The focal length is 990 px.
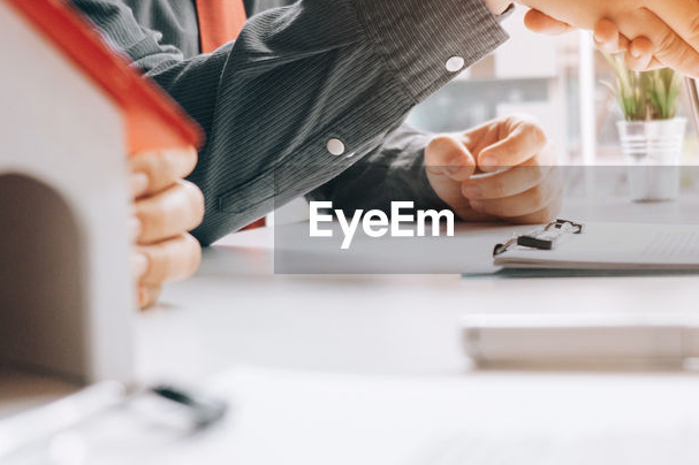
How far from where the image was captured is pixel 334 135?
2.80 ft

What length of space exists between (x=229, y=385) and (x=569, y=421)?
0.50 feet

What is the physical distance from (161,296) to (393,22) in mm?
286

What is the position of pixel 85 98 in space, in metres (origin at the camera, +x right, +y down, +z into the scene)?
(-0.10, -0.05, 0.40)

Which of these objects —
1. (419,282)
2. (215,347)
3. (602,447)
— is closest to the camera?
(602,447)

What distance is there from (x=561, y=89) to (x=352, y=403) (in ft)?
9.74

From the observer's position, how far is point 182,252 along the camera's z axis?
0.67m

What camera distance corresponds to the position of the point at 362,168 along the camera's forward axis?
123 centimetres

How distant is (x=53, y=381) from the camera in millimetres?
448

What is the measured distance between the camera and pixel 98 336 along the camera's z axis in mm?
421

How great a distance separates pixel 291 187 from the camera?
907mm

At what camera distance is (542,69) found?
10.6ft

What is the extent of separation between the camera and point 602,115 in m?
3.23

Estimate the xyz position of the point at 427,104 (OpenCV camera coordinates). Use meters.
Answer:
(0.26, -0.43, 3.32)

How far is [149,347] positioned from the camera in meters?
0.54

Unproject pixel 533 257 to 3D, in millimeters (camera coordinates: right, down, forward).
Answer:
(130, 18, 691)

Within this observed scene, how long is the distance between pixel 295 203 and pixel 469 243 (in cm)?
59

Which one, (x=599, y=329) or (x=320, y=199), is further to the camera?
(x=320, y=199)

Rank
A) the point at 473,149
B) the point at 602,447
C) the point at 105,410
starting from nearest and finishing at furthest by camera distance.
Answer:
1. the point at 602,447
2. the point at 105,410
3. the point at 473,149

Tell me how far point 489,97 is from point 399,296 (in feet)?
9.00

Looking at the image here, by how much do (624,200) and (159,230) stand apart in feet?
2.82

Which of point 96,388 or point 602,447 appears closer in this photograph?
point 602,447
